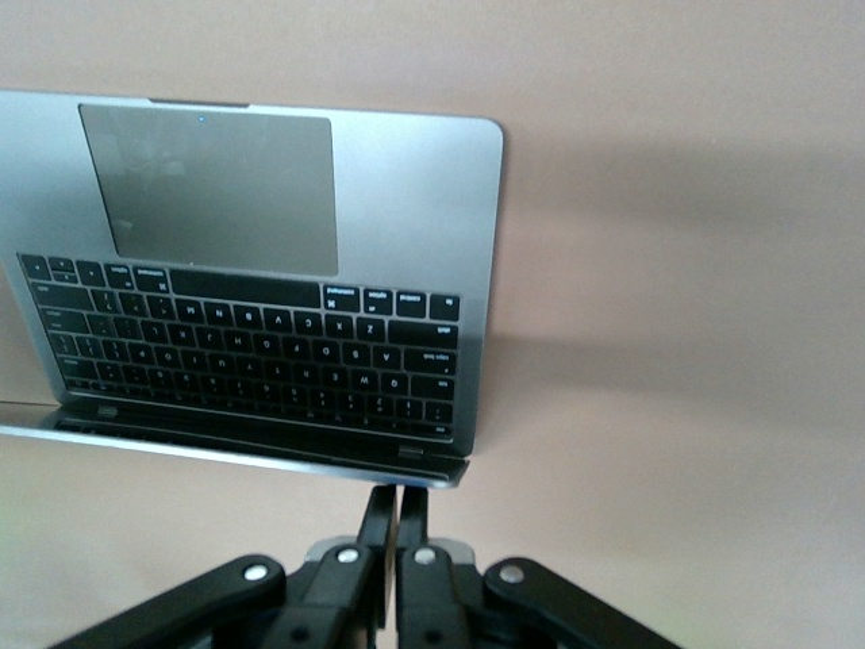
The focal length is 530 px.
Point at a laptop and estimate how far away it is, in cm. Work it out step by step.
Location: (250, 284)
Edges: (232, 461), (252, 106)
Span in the image = √((252 - 232)² + (461 - 106)²) = 356 px
Actual span ≈ 19.9 cm
Distance from the camera = focal length · actual span / span in the image = 530 · 19.9 / 356 = 29.6 cm
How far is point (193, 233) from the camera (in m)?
0.293
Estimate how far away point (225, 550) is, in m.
0.431
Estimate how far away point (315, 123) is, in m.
0.256
